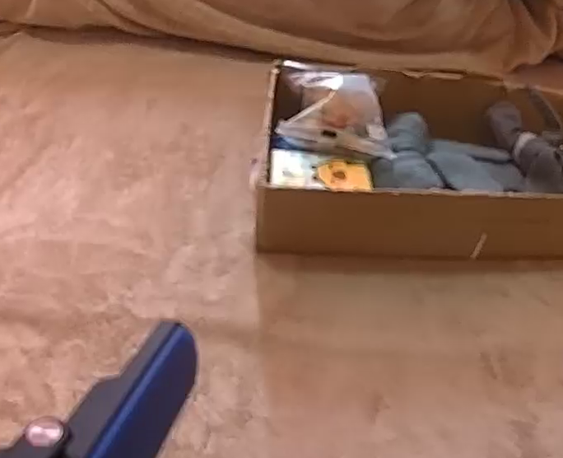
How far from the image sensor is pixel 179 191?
36.8cm

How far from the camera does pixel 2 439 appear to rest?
0.816 ft

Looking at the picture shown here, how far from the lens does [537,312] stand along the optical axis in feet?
0.978

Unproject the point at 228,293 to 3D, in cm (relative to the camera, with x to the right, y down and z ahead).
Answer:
(-3.3, 3.9, 30.9)

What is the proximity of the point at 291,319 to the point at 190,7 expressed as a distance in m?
0.348

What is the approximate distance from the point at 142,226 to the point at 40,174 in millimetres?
119

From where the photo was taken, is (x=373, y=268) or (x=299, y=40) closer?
(x=373, y=268)

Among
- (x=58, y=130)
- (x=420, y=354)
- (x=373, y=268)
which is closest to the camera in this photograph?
(x=420, y=354)

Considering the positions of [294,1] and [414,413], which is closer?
[414,413]

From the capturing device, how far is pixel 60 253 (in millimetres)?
329

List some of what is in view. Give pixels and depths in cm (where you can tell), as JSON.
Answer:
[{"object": "clear plastic bag", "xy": [334, 116]}, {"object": "shallow cardboard box", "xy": [433, 223], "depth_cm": 29.4}]

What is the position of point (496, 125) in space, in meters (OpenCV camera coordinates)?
(0.155, -0.075, 0.337)

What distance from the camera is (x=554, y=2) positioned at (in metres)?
0.455

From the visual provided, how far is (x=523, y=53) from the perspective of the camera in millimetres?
483

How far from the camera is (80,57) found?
1.673 ft

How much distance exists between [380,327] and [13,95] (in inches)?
16.92

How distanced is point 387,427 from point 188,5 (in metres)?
0.431

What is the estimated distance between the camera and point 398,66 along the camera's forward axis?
1.606 ft
